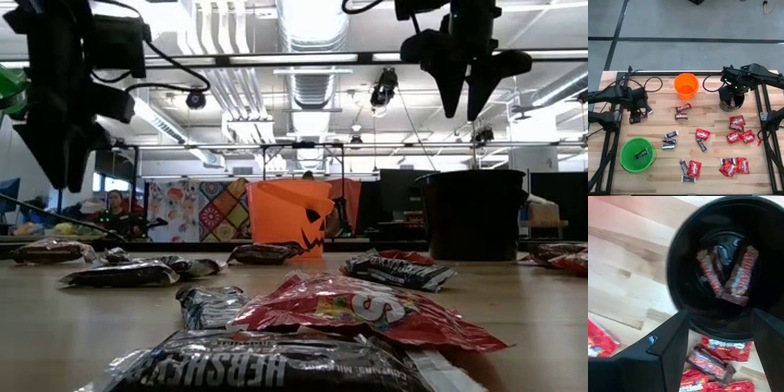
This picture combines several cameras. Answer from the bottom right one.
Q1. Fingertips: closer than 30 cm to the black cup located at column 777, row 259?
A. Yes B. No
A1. A

